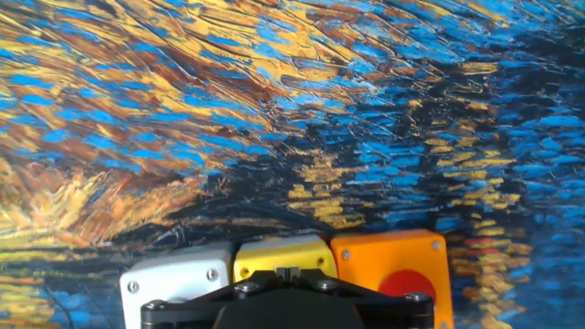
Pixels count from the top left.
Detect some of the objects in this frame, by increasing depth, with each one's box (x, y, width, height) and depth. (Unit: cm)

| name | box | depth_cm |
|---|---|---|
| orange box | [331, 229, 122, 100] | 28.9 |
| yellow box | [233, 235, 104, 47] | 29.4 |

